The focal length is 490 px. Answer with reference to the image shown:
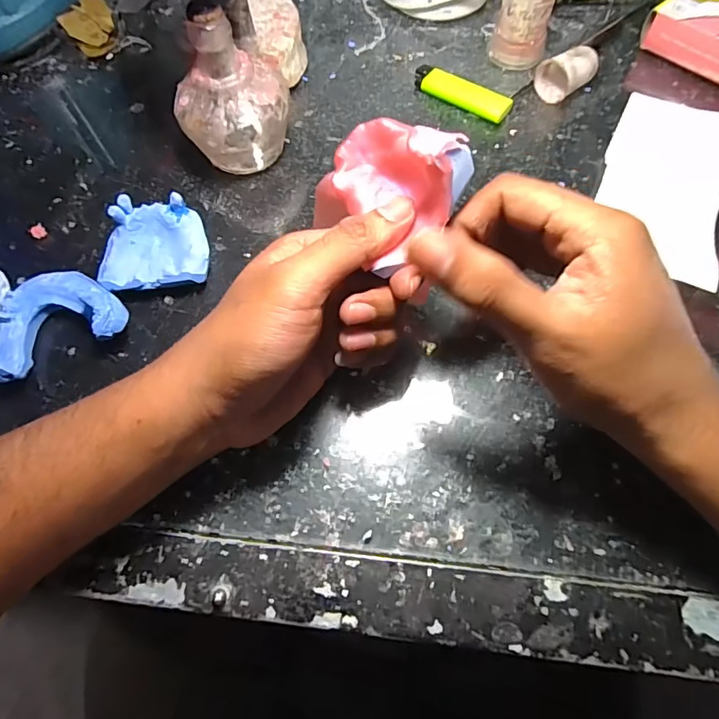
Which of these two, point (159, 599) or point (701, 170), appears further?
point (701, 170)

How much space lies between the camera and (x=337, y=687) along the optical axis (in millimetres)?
513

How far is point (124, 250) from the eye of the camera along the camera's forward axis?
12.03 inches

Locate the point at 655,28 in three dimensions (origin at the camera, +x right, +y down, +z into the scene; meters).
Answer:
(0.226, -0.253, 0.357)

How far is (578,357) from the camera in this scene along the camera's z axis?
17.9cm

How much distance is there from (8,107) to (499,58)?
0.40 m

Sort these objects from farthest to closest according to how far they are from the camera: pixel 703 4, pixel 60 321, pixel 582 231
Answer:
pixel 703 4 → pixel 60 321 → pixel 582 231

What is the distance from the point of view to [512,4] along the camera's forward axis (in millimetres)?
332

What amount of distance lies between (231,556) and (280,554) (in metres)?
0.03

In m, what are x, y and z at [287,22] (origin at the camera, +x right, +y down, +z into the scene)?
(-0.055, -0.255, 0.350)

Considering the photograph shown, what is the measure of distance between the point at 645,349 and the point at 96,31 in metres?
0.49

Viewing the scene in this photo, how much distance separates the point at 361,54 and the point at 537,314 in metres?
0.32

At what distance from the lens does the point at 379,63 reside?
38.1 centimetres

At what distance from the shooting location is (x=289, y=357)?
20.1 cm

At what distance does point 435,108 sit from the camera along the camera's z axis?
361mm

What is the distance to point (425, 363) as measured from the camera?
285 mm

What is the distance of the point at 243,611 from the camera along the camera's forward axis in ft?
0.79

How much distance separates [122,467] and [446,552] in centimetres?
15.3

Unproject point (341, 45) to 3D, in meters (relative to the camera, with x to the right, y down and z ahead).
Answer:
(-0.015, -0.265, 0.392)

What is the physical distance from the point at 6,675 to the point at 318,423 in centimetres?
105.7

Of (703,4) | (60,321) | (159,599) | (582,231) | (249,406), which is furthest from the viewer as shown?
(703,4)

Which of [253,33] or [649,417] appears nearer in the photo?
[649,417]
